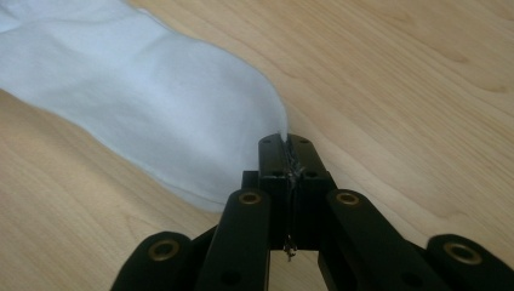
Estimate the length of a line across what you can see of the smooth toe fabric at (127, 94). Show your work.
Actual size: about 8.1 cm
Edge pixels: (100, 140), (167, 28)
Size in the image = sqrt((167 - 100)^2 + (140 - 28)^2) = 131 px
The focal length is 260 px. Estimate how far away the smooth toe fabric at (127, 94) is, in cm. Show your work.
Distance = focal length * actual size / size in the image = 260 * 8.1 / 131 = 16.1 cm
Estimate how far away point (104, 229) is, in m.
0.14
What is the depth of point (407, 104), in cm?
17.7
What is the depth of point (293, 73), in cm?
17.3
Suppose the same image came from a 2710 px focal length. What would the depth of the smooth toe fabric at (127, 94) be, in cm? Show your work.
Distance = focal length * actual size / size in the image = 2710 * 8.1 / 131 = 167.6 cm
